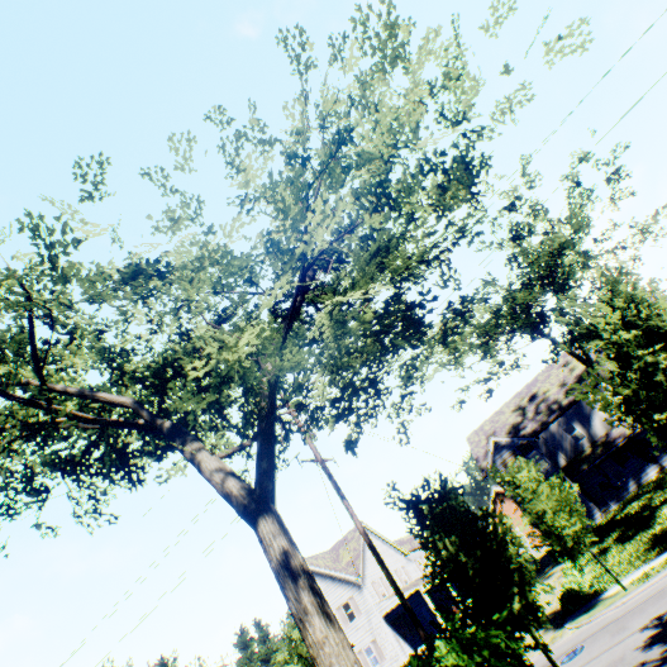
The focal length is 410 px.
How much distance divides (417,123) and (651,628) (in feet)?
53.7

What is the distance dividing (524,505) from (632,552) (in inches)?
315

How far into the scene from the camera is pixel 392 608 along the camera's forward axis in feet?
128

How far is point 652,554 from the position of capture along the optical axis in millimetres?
20706

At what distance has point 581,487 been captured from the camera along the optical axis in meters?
34.4

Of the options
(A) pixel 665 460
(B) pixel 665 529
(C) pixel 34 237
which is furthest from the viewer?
(A) pixel 665 460

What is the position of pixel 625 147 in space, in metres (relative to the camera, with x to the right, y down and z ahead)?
(17.67, -11.43, 25.27)

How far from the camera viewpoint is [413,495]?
13.1 metres

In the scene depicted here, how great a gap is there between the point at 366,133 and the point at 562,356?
1650 inches

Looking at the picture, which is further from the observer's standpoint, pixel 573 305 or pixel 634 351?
pixel 573 305

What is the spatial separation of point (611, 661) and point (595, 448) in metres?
23.8

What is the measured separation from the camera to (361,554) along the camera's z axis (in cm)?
4109

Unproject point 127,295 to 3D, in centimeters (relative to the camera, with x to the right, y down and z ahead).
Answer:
(-415, -78, 778)

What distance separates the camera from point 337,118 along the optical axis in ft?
29.5

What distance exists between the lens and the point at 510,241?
83.1 feet

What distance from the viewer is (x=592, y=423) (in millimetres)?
34834

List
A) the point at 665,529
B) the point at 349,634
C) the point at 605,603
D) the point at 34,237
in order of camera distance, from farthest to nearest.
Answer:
1. the point at 349,634
2. the point at 665,529
3. the point at 605,603
4. the point at 34,237

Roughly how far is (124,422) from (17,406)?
153 inches

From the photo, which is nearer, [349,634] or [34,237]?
[34,237]

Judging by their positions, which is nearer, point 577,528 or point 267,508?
point 267,508

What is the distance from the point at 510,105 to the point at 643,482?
35.4 meters

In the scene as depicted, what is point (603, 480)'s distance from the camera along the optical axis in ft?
111

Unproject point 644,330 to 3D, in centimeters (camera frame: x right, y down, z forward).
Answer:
(744, -12, 1035)
